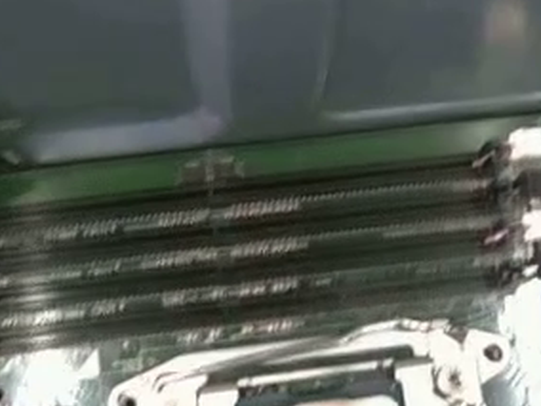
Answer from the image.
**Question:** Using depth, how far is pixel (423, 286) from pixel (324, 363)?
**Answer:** About 3.3 centimetres

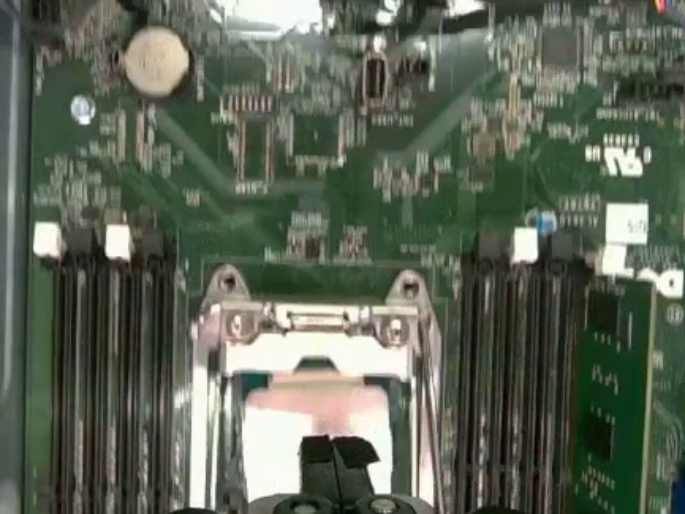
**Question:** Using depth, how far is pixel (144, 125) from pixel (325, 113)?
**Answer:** About 5.6 centimetres

